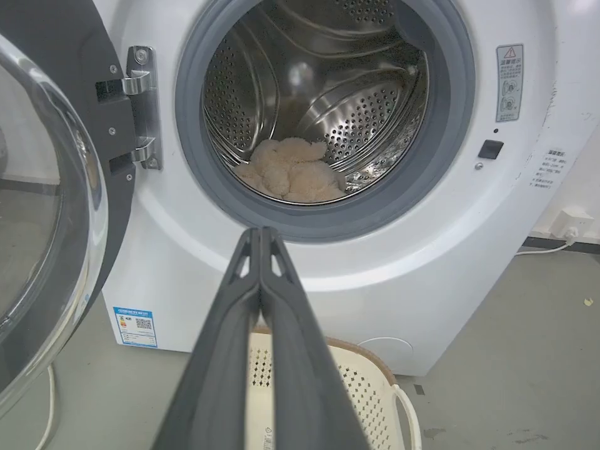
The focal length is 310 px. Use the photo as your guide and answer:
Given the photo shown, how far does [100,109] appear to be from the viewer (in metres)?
0.257

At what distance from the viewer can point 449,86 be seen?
34.0cm

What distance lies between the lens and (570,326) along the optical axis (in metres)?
0.863

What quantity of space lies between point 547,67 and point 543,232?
1.012 m

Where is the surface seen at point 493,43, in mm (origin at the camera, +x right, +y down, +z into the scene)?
(195, -184, 320)

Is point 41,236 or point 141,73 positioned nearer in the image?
point 41,236

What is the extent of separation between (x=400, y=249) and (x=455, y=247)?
6.9 centimetres

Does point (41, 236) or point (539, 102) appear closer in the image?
point (41, 236)

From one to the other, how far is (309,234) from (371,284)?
125 millimetres

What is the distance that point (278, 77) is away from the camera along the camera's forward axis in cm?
66.6

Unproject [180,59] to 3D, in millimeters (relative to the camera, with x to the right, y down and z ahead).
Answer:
(-130, -180, 311)

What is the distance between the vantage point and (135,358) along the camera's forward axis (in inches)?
22.32

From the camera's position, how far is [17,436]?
1.379 feet

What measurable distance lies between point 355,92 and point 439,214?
400 mm

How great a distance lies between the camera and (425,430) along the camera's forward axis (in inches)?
22.63

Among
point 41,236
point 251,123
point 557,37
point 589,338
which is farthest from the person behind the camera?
point 589,338

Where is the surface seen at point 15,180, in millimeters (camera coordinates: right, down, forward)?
(-219, -34, 205)

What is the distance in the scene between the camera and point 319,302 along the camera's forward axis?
494 mm

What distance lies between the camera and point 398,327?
1.754 feet

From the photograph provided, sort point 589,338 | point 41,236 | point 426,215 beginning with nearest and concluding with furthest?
point 41,236
point 426,215
point 589,338

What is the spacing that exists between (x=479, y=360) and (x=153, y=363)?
27.60 inches

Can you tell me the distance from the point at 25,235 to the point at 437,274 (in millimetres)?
499

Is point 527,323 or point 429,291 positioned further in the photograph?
point 527,323
